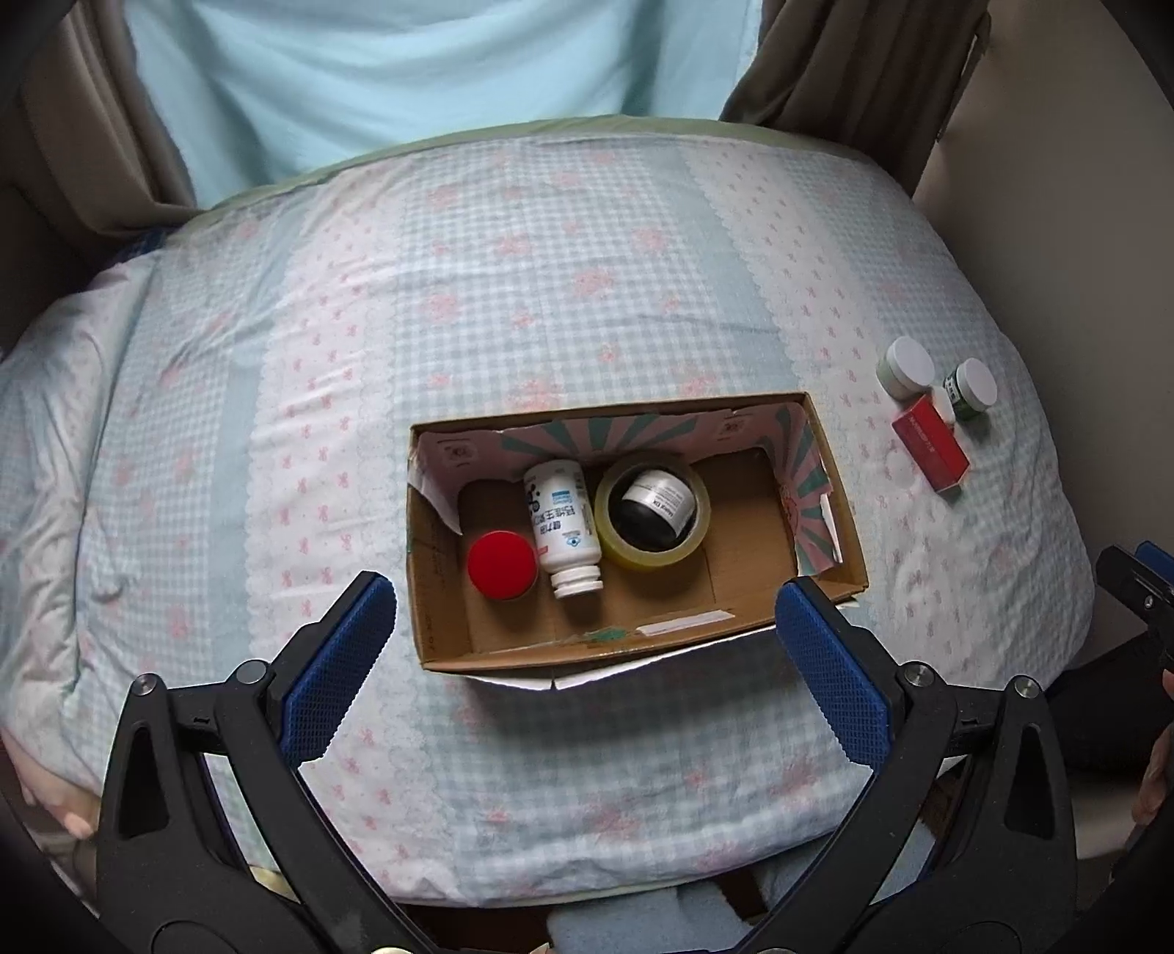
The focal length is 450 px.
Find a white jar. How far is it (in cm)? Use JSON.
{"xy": [556, 488], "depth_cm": 35.4}
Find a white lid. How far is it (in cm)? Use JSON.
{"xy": [910, 362], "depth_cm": 43.0}
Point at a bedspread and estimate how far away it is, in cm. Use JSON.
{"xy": [263, 362], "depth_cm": 44.1}
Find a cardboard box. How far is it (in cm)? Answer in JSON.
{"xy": [715, 594], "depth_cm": 36.9}
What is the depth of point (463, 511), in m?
0.384
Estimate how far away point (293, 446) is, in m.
0.404
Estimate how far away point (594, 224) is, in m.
0.528
